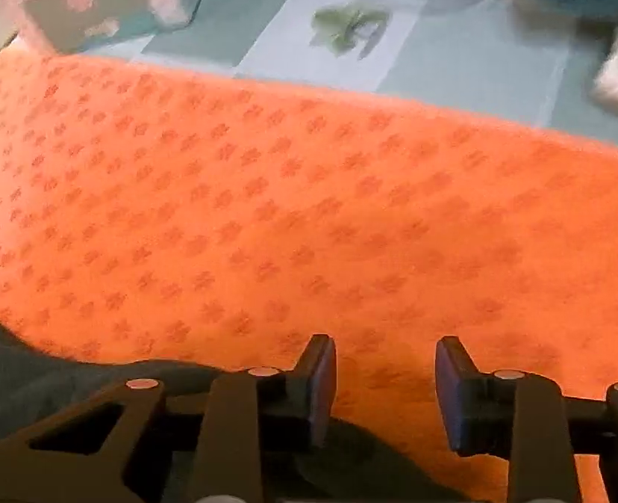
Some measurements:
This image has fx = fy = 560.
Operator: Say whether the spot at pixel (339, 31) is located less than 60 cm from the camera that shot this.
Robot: Yes
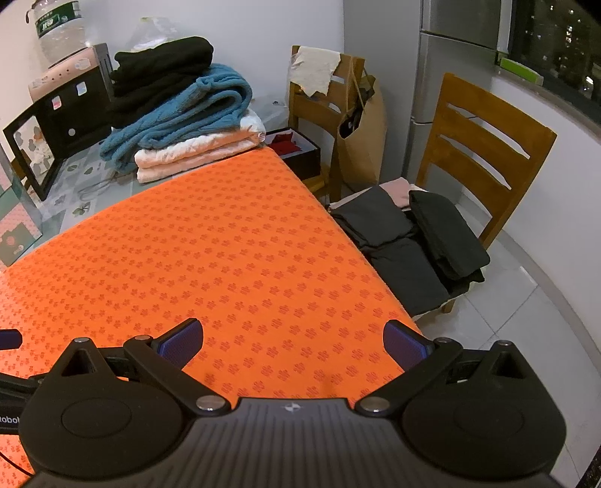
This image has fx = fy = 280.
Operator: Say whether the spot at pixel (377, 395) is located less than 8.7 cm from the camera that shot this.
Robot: Yes
